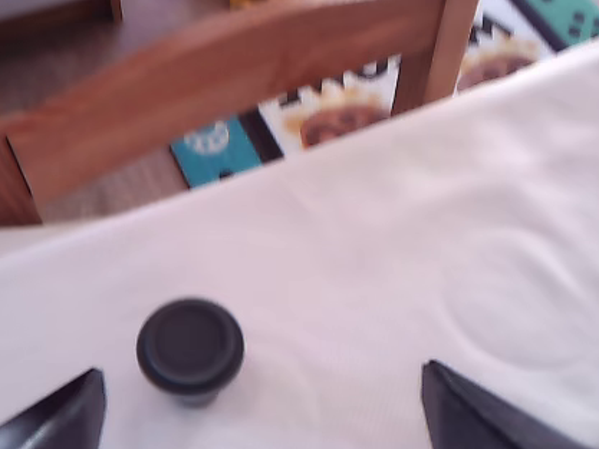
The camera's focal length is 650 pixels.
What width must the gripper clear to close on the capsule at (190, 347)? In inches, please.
Approximately 1.5 inches

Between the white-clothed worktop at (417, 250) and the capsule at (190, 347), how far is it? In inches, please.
Approximately 4.8 inches

